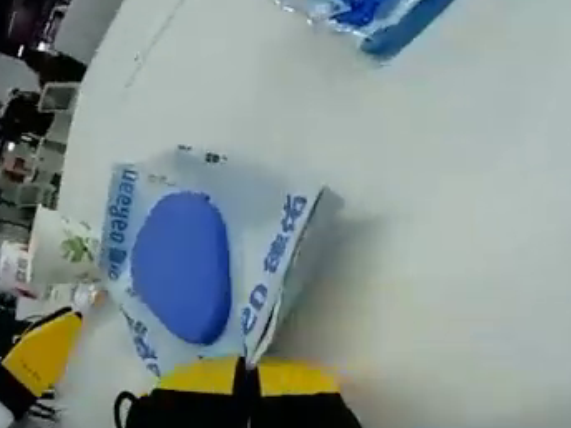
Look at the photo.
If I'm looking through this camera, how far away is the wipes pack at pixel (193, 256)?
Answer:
The depth of the wipes pack at pixel (193, 256) is 158 millimeters.
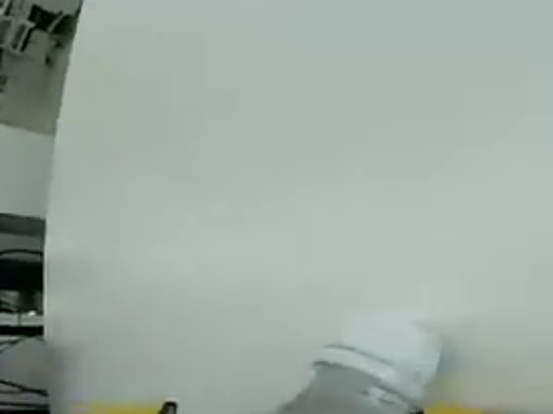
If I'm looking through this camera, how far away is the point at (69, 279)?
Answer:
The depth of the point at (69, 279) is 349 millimeters.
